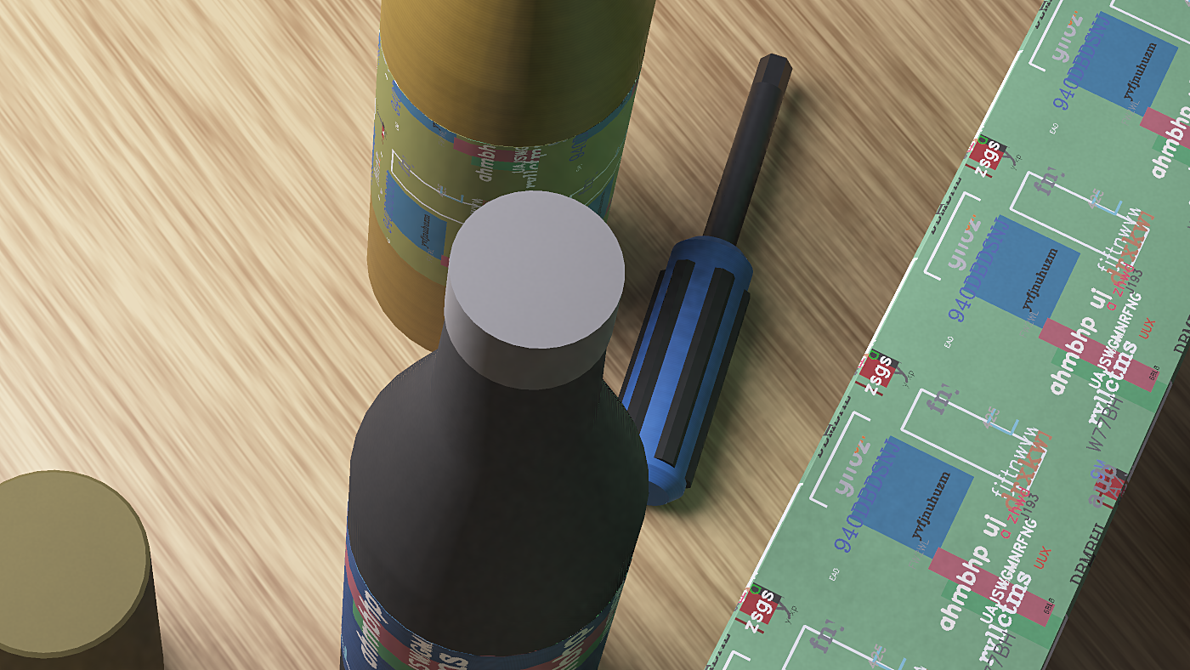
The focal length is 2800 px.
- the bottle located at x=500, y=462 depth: 512 millimetres
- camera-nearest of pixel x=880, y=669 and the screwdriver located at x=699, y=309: Pixel x=880, y=669
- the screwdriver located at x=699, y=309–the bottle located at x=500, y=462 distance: 203 millimetres
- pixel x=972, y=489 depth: 510 millimetres
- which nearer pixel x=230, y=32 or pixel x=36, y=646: Pixel x=36, y=646
